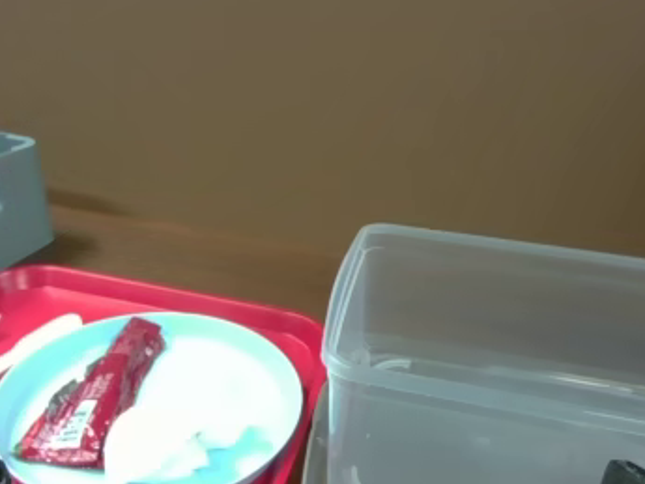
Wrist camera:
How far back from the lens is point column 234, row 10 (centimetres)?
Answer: 57.5 cm
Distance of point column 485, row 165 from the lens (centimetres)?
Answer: 58.0 cm
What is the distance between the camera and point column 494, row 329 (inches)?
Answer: 17.1 in
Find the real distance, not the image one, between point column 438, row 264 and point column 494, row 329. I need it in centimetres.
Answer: 6.6 cm
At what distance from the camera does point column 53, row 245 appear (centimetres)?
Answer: 59.1 cm
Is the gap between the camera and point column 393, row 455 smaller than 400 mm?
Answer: yes
